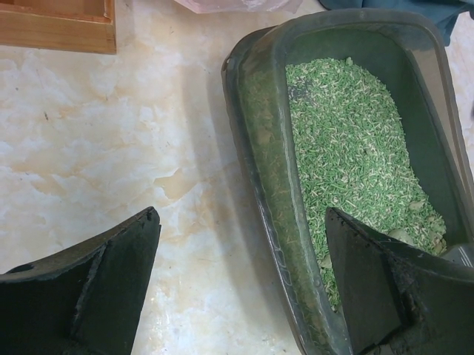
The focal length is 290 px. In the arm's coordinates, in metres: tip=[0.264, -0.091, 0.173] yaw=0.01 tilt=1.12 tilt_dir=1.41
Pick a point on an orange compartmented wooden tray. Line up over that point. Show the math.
Orange compartmented wooden tray: at (67, 25)
Going straight down, the gripper lands at: (193, 229)
Gap right in the picture ~ -0.123 m
Gap up in the picture ~ 0.169 m
Picture right, in the arm's axes = (cos(yaw), sin(yaw)) = (cos(0.01), sin(0.01)) = (1.000, 0.010)
Picture up, in the arm's axes = (-sin(yaw), cos(yaw)) = (-0.010, 1.000)
Move = gap right * picture right + gap up * picture up = -0.123 * (1.000, 0.010) + 0.169 * (-0.010, 1.000) = (-0.125, 0.168) m
Target = tip + move = (0.264, -0.091) + (-0.125, 0.168) = (0.139, 0.077) m
Length of the move = sqrt((-0.125)**2 + 0.168**2) = 0.209 m
Lined up before the move (within 0.02 m)? 0.209 >= 0.02, so no
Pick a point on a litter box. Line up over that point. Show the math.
Litter box: at (397, 44)
Going straight down, the gripper lands at: (193, 229)
Gap right in the picture ~ 0.226 m
Gap up in the picture ~ 0.218 m
Picture right, in the arm's axes = (cos(yaw), sin(yaw)) = (cos(0.01), sin(0.01)) = (1.000, 0.010)
Picture up, in the arm's axes = (-sin(yaw), cos(yaw)) = (-0.010, 1.000)
Move = gap right * picture right + gap up * picture up = 0.226 * (1.000, 0.010) + 0.218 * (-0.010, 1.000) = (0.224, 0.220) m
Target = tip + move = (0.264, -0.091) + (0.224, 0.220) = (0.488, 0.129) m
Length of the move = sqrt(0.224**2 + 0.220**2) = 0.314 m
Lined up before the move (within 0.02 m)? 0.314 >= 0.02, so no
